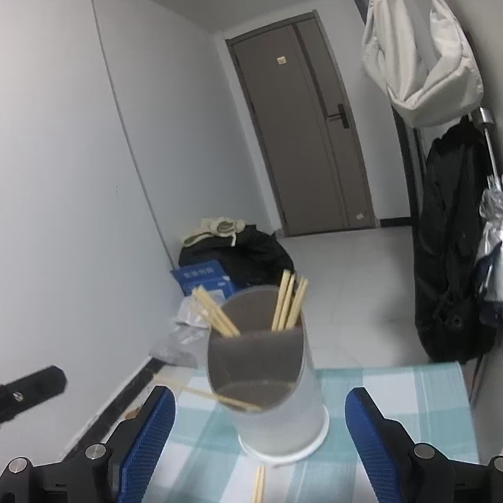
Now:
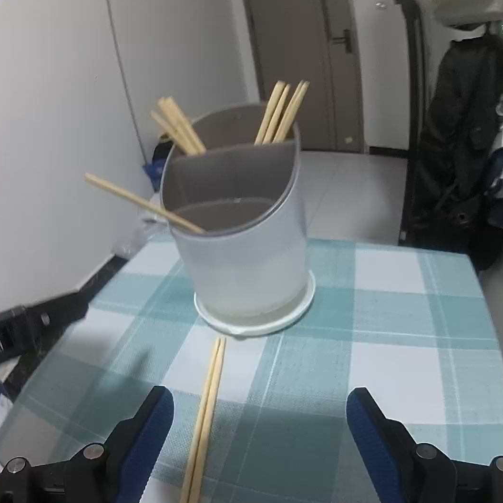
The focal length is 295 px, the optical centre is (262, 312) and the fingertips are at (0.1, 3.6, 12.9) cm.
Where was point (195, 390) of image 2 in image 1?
out of view
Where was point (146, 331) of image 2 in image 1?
[203, 459]
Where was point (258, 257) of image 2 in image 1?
[284, 421]
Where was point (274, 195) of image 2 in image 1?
[292, 380]
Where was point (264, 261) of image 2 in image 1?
[289, 422]
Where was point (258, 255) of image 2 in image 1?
[283, 420]
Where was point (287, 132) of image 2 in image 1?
[296, 319]
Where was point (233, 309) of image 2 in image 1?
[269, 449]
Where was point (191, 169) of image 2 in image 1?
[228, 351]
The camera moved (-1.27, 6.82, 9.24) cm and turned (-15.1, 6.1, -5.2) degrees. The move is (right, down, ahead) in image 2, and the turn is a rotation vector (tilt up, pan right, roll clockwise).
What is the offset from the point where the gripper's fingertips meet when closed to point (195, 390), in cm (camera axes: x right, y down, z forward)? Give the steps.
In image 1: out of view, so can't triangulate
Depth ≈ 21.6 cm
Right of the camera ≈ -5.1 cm
Down from the camera ≈ 5.9 cm
Offset = (right, down, depth) − fingertips = (-5.1, 5.9, 21.6) − (0.1, 3.6, 12.9) = (-5.2, 2.3, 8.7) cm
Between the fingers? no
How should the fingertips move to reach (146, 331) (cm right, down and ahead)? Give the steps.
In image 1: (203, 459)
Lens distortion: too large to triangulate
Depth ≈ 27.0 cm
Right of the camera ≈ -11.3 cm
Down from the camera ≈ 1.8 cm
Offset = (right, down, depth) − fingertips = (-11.3, 1.8, 27.0) − (0.1, 3.6, 12.9) = (-11.4, -1.8, 14.1) cm
Between the fingers? no
